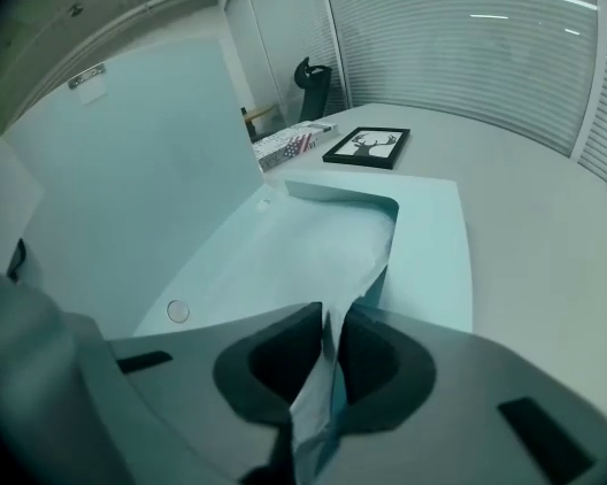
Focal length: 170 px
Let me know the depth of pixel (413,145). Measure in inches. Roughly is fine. around 12 in
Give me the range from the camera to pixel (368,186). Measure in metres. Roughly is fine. around 0.17 m
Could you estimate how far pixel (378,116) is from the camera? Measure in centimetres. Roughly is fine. around 48 cm
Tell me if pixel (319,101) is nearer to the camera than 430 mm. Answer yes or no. no
